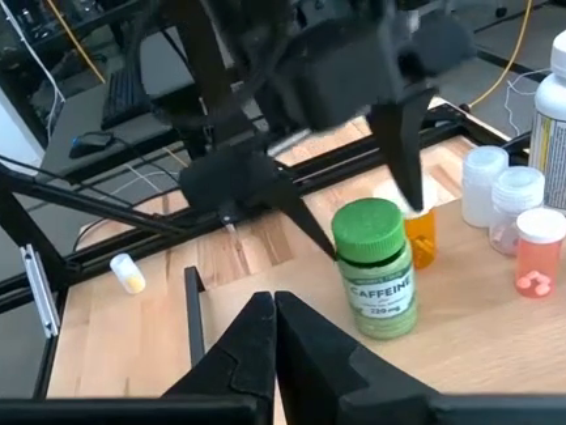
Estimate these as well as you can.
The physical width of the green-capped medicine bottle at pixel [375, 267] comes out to 4 cm.
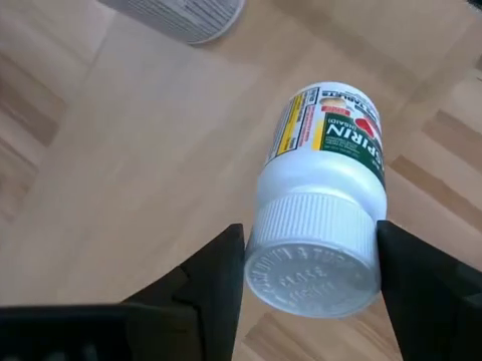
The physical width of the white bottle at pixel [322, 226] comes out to 4 cm.
